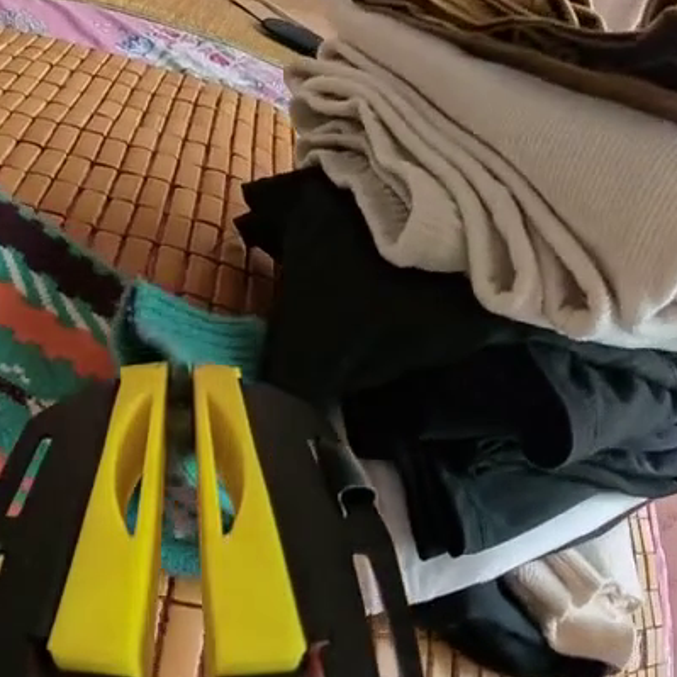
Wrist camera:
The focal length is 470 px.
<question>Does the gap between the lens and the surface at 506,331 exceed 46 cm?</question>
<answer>No</answer>
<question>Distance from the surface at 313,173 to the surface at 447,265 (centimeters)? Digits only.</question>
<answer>14.3</answer>
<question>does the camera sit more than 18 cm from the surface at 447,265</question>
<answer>Yes</answer>
